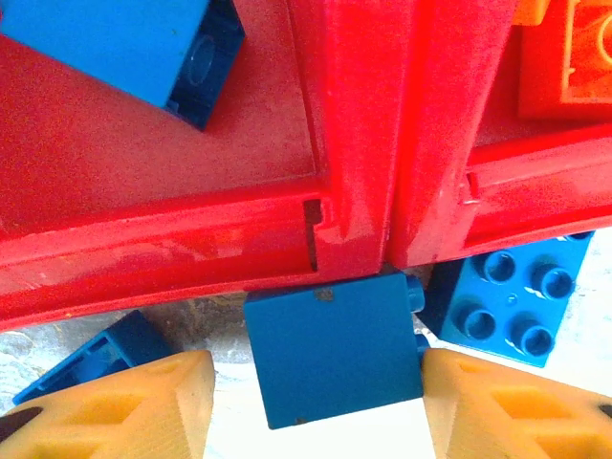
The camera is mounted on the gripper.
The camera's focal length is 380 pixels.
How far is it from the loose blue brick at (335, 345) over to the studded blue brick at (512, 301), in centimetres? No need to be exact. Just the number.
5
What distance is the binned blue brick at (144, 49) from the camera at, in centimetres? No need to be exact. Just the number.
8
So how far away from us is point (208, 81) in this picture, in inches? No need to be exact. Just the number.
4
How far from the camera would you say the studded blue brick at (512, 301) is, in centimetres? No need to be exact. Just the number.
10
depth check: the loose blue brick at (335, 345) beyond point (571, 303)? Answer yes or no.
no
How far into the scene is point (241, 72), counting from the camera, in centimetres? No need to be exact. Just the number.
11
